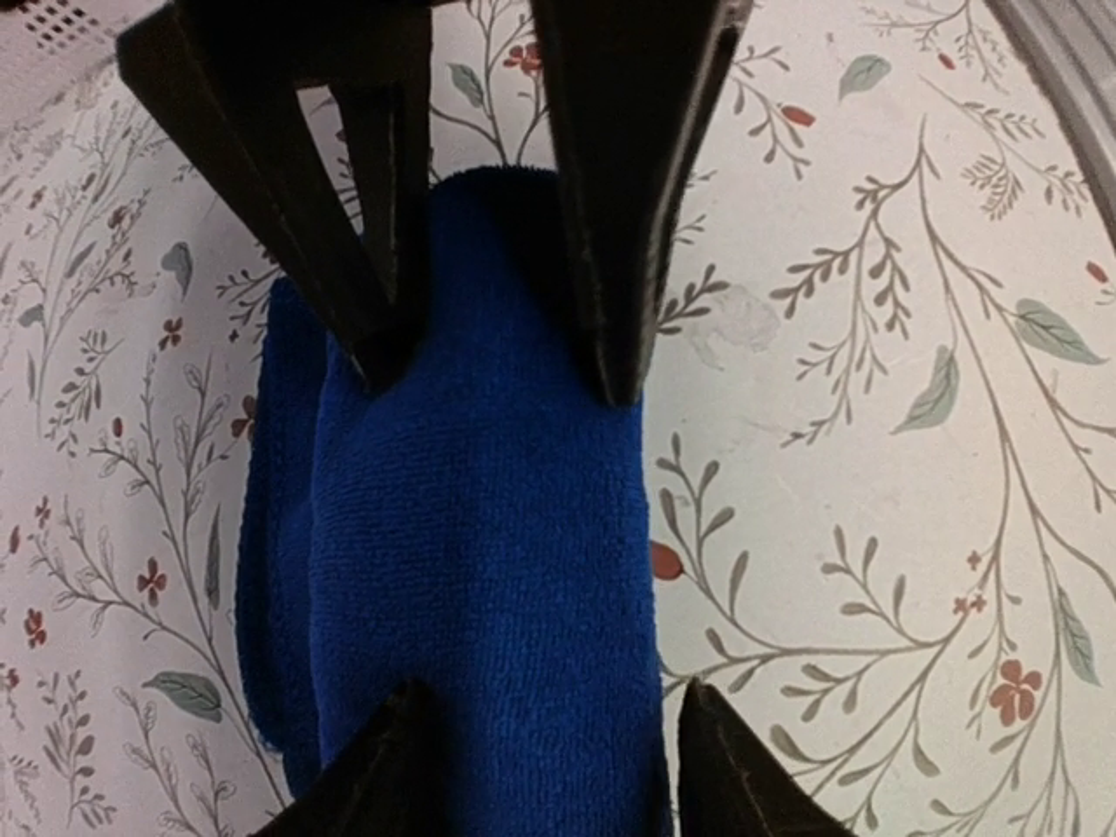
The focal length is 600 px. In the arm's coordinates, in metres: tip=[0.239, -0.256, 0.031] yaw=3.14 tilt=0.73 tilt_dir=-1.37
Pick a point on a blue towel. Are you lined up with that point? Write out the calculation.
Blue towel: pixel (443, 532)
Going straight down, the gripper lands at: (555, 711)
Error right in the picture ≈ -0.014 m
Error up in the picture ≈ 0.031 m
Picture right, in the arm's axes = (cos(yaw), sin(yaw)) = (cos(3.14), sin(3.14)) = (-1.000, 0.002)
Picture up, in the arm's axes = (-sin(yaw), cos(yaw)) = (-0.002, -1.000)
Move = error right × picture right + error up × picture up = -0.014 × (-1.000, 0.002) + 0.031 × (-0.002, -1.000) = (0.014, -0.031) m
Target = tip + move = (0.239, -0.256) + (0.014, -0.031) = (0.253, -0.287) m
Length of the move = √(0.014² + (-0.031)²) = 0.034 m
Lined up (within 0.02 m)? 0.034 ≥ 0.02, so no
